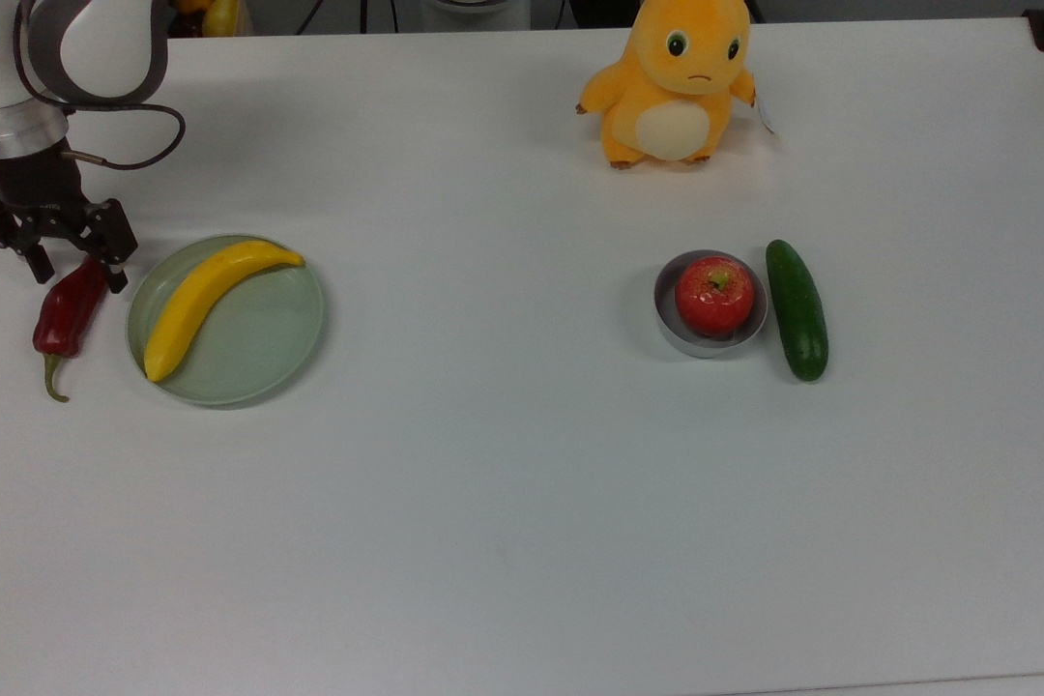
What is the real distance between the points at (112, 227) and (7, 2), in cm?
21.4
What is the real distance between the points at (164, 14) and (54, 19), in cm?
8.1
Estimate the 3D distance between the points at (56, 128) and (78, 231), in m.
0.111
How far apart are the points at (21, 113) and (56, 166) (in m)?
0.063
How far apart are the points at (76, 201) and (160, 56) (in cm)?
20.5
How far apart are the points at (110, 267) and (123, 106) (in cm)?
21.8
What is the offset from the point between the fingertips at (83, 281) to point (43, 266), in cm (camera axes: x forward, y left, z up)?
-0.6, 3.9, 1.6
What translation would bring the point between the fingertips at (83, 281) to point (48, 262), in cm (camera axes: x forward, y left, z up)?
0.2, 3.8, 2.1
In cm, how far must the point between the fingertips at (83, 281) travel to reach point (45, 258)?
4.5
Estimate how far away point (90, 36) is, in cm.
66.4
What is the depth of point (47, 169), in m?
0.793
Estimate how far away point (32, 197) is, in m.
0.800
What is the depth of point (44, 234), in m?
0.860
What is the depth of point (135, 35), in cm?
68.3
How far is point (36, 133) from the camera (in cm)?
76.5
